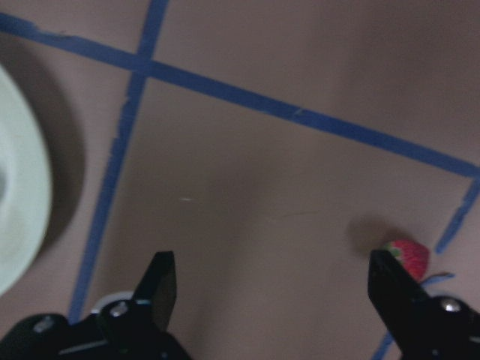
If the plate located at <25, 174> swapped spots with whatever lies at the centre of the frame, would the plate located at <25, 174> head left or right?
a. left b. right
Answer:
b
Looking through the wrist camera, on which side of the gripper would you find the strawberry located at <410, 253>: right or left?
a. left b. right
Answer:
b
